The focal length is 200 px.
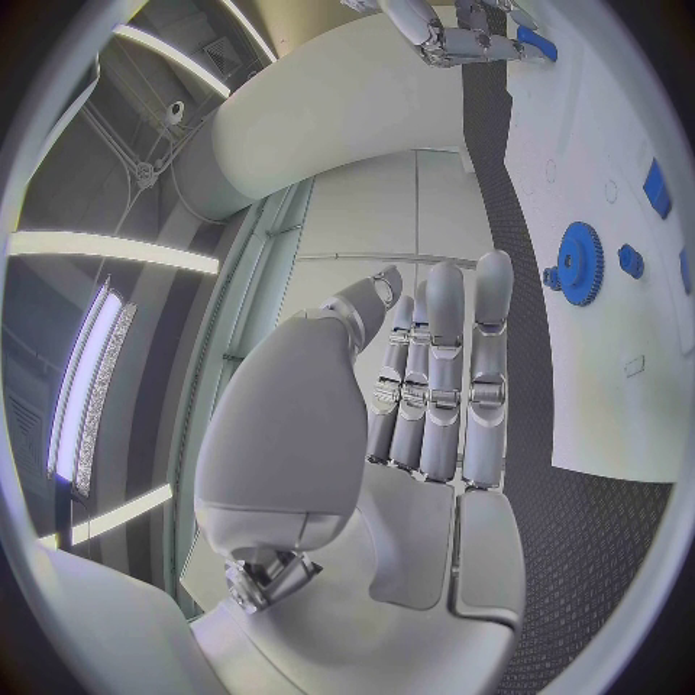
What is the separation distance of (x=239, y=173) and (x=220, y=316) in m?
0.95

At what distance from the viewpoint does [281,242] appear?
1.83m

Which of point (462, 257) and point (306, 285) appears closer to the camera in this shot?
point (462, 257)

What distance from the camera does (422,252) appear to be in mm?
964

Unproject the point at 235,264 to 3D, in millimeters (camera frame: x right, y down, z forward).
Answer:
(-1072, -628, 1576)

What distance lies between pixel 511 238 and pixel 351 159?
3.875ft

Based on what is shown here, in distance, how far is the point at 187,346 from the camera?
1.23 meters

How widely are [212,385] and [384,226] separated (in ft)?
5.41

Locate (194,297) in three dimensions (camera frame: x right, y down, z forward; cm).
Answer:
(-134.0, -35.2, 135.4)

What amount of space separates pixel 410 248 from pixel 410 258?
5.5 cm

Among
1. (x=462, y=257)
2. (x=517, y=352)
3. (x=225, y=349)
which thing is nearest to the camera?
(x=517, y=352)

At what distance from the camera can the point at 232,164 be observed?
1.02 m

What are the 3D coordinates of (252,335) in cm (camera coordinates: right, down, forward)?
(-86.5, -9.6, 160.2)

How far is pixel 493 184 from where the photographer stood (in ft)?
0.93

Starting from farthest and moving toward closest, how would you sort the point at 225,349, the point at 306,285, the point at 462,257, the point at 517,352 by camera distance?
the point at 225,349 > the point at 306,285 > the point at 462,257 > the point at 517,352

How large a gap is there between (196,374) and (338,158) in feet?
5.38

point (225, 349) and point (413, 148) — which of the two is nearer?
point (413, 148)

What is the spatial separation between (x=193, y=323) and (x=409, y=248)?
1627 mm

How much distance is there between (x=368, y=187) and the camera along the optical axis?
3.859 ft

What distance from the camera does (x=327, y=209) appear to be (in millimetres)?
1258

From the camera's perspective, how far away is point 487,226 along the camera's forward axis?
861mm

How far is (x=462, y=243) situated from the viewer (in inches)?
35.38
